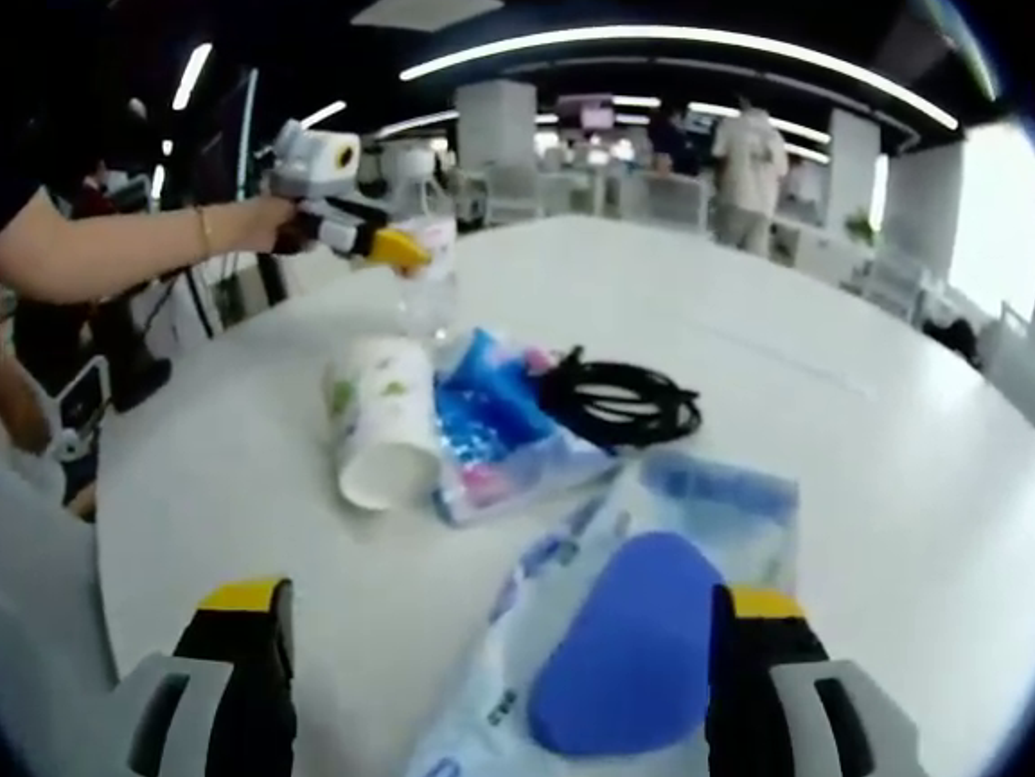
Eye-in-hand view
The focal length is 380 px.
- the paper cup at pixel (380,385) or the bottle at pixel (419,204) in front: paper cup
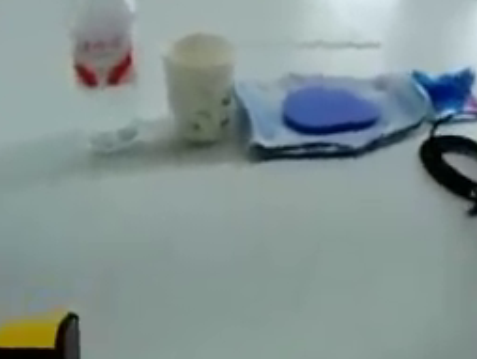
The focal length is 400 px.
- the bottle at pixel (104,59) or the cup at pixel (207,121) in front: bottle
